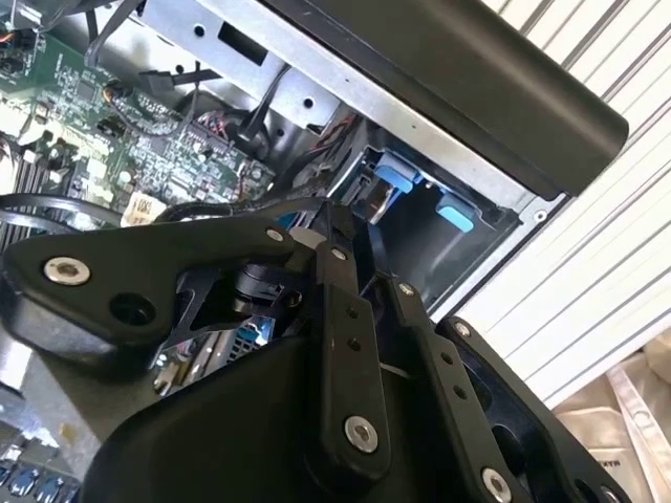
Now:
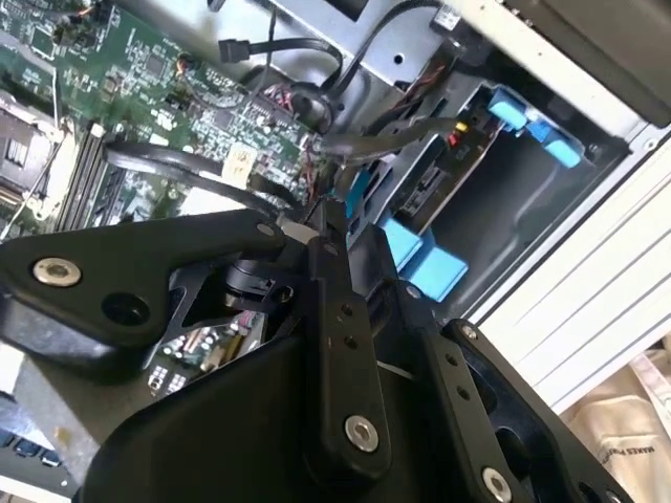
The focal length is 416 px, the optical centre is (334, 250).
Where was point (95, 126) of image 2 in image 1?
[28, 152]
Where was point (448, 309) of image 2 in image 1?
hidden
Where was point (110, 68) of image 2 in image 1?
[41, 93]
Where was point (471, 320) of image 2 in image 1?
hidden
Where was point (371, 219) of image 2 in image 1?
hidden
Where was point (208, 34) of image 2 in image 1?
[139, 56]
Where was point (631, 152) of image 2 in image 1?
[522, 222]
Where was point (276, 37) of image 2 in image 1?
[202, 67]
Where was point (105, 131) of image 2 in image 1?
[39, 156]
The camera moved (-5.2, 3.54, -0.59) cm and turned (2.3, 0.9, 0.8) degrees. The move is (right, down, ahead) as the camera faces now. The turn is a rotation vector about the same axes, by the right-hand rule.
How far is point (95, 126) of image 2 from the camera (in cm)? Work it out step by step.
In image 1: (28, 152)
Lens distortion: small
Corrected for the turn = (28, 152) rotated by (-2.3, -0.9, -0.8) degrees = (19, 173)
Shift in x = 19 - 95 = -76 px
Pixels from centre = 19 - 334 = -315 px
Depth = (focal length * move right - pixels from centre * move ahead) / shift = (416 * (-5.2) - (-315) * (-0.59)) / (-76) = (-2163.2 - 185.85) / (-76) = -2349.05 / (-76) = 30.9 cm
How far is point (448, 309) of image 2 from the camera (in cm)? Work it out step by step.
In image 1: hidden, so can't triangulate
Depth ~ 23.5 cm
